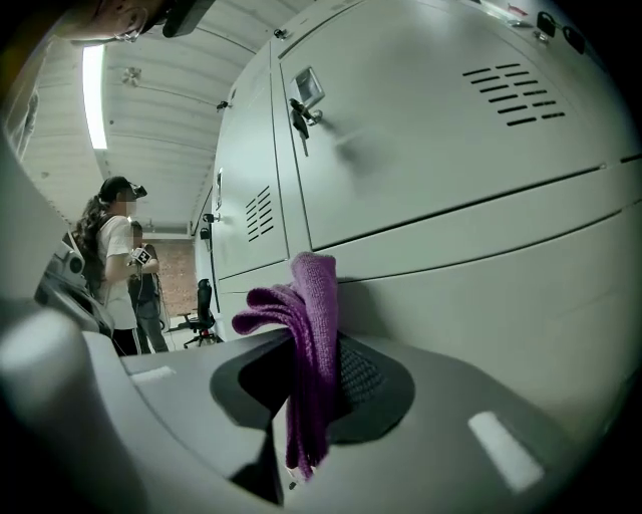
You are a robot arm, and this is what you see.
- depth to the cloth near [306, 351]: 8.3 cm
- depth to the spot at pixel [431, 348]: 7.7 cm
- depth to the spot at pixel [448, 198]: 7.2 cm
- depth to the spot at pixel [275, 123]: 17.8 cm
